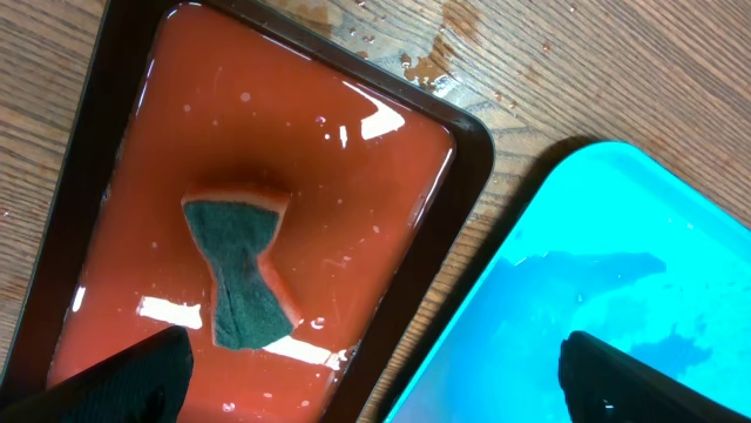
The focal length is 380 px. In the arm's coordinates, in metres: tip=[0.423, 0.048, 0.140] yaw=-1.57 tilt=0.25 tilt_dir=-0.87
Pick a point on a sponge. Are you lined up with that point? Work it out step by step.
Sponge: pixel (232, 213)
Spot straight below the gripper: (328, 200)
Offset right in the image ~ -0.050 m
Offset up in the image ~ 0.003 m
Image right, in the arm's axes = (cos(yaw), sin(yaw)) = (cos(-1.57), sin(-1.57)) = (0.001, -1.000)
Image up, in the arm's axes = (-sin(yaw), cos(yaw)) = (1.000, 0.001)
Move = offset right * image right + offset up * image up = -0.050 * (0.001, -1.000) + 0.003 * (1.000, 0.001) = (0.003, 0.050) m
Target = tip + move = (0.423, 0.048) + (0.003, 0.050) = (0.426, 0.098) m
Distance to move = sqrt(0.003**2 + 0.050**2) = 0.050 m
Lined up (within 0.02 m)? 0.050 >= 0.02, so no
